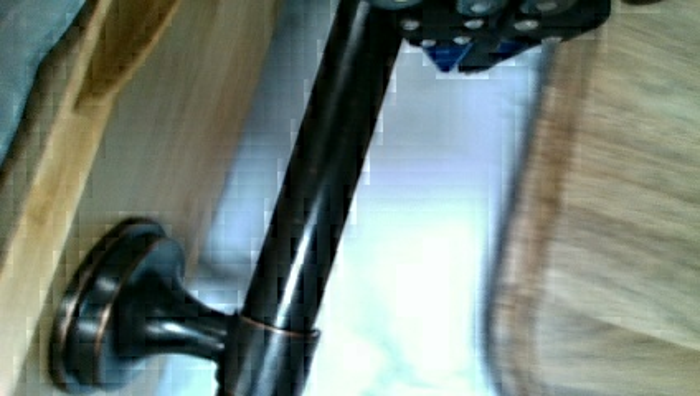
Work out how far the spot at (590,243) is from the camera's viewpoint. Answer in m. Roughly is fine. about 0.25m
Work out how far the spot at (593,207) is from the camera's viewpoint. Answer in m. Roughly is fine. about 0.25m
Work out how far the spot at (679,315) is from the camera's viewpoint. Answer in m. Roughly is fine. about 0.25m
Work out how far the spot at (370,362) is from the camera's viewpoint. Answer in m. Roughly is fine. about 0.25m
Work out how far the spot at (623,170) is from the camera's viewpoint. Answer in m. Roughly is fine. about 0.25m
